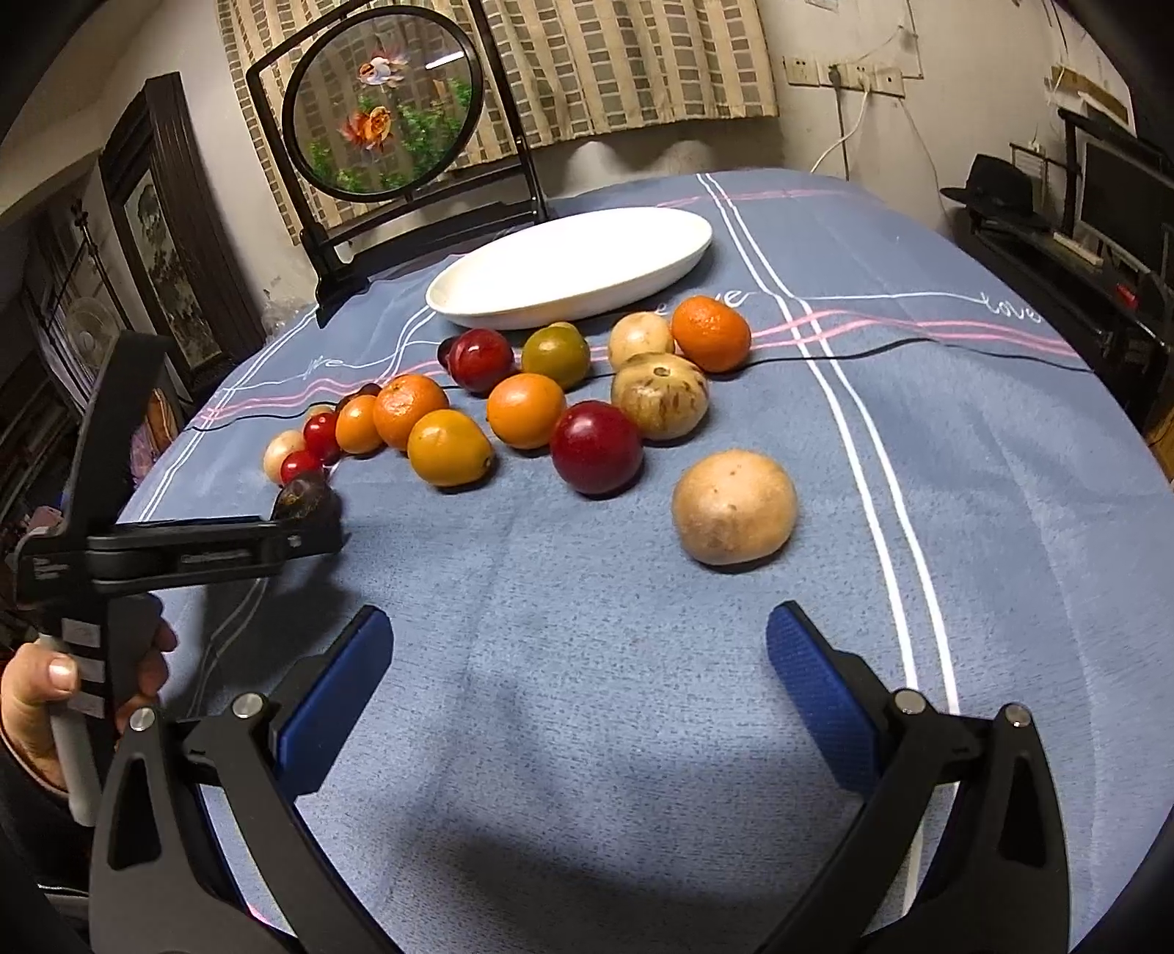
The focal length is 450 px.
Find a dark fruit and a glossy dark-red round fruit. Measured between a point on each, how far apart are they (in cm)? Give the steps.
Dark fruit: at (320, 428), depth ~ 26.2 cm
Glossy dark-red round fruit: at (596, 452), depth ~ 17.5 cm
Offset in the image plane ~ 18.0 cm
Depth offset = 26.2 - 17.5 = 8.7 cm
Total distance = sqrt(offset in the image plane**2 + depth offset**2) = sqrt(18.0**2 + 8.7**2) = 20.0 cm
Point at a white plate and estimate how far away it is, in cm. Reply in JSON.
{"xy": [593, 263], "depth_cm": 39.1}
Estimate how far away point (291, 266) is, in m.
1.238
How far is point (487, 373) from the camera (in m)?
0.258
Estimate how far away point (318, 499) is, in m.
0.219
